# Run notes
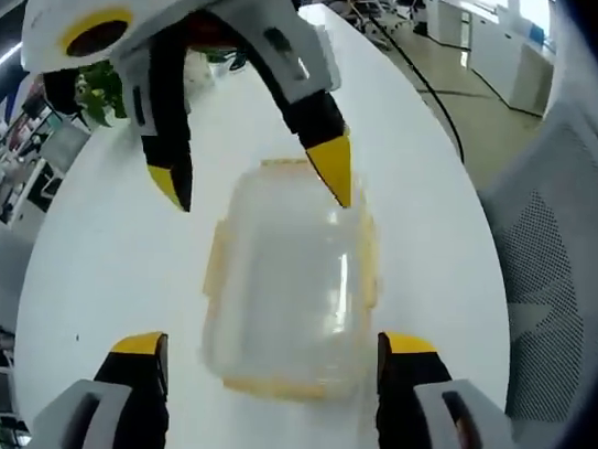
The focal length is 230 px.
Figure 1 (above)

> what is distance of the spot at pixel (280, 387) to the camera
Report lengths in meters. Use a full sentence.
The camera is separated from the spot at pixel (280, 387) by 0.174 meters.
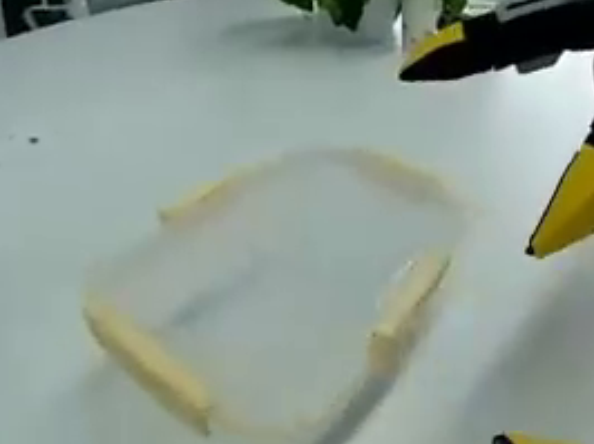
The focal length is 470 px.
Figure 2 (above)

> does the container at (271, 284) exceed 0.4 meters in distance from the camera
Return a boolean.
false
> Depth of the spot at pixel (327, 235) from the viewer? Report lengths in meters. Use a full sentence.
The camera is separated from the spot at pixel (327, 235) by 0.325 meters.
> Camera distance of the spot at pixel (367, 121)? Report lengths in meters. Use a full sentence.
From the lens, the spot at pixel (367, 121) is about 0.497 meters away.
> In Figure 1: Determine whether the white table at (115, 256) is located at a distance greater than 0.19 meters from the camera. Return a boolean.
true
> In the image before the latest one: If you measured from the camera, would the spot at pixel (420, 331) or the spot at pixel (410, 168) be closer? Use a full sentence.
Of the spot at pixel (420, 331) and the spot at pixel (410, 168), the camera is closer to the spot at pixel (420, 331).
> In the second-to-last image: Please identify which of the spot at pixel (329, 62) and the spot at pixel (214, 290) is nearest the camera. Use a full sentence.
When the spot at pixel (329, 62) and the spot at pixel (214, 290) are compared by distance to the camera, the closer is the spot at pixel (329, 62).
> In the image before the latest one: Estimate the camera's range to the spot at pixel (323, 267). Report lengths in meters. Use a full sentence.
Measured from the camera, the spot at pixel (323, 267) is 0.225 meters away.
